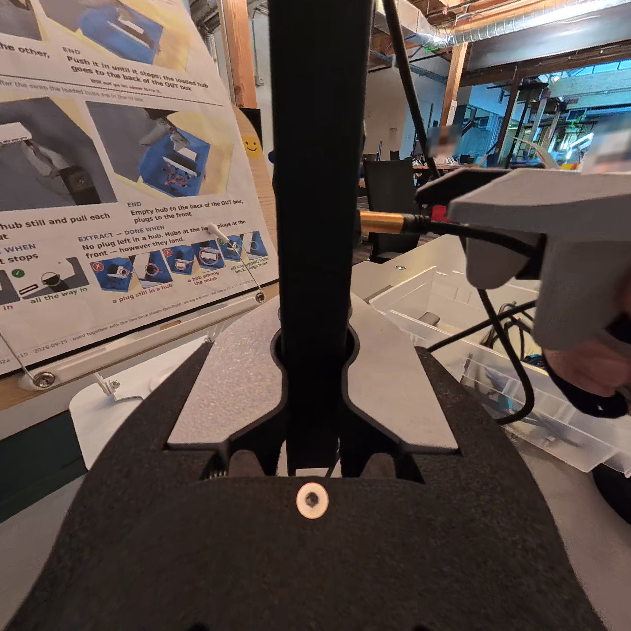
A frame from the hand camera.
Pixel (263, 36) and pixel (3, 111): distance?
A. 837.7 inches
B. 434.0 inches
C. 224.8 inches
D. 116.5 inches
C

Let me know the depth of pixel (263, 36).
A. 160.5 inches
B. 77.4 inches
A

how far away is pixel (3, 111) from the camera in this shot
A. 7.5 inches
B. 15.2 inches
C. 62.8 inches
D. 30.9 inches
A

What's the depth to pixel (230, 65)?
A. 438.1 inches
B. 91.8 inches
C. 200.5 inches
B

